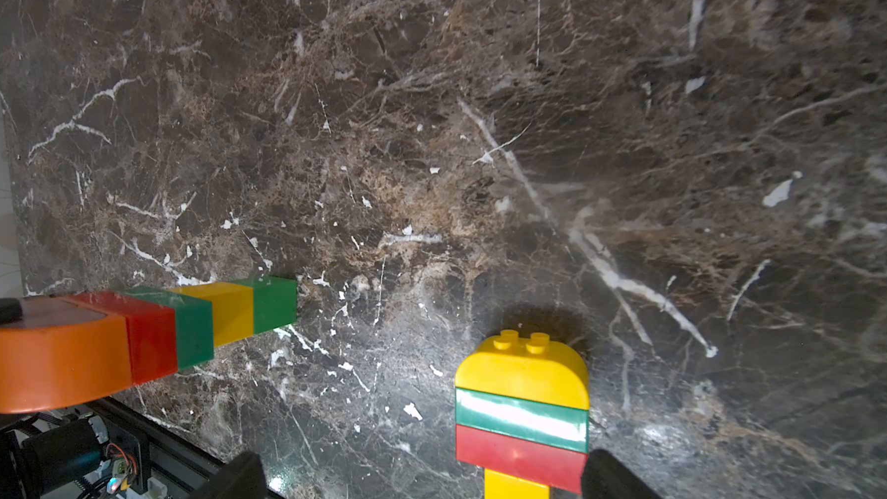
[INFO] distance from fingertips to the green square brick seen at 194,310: 15.5 cm.
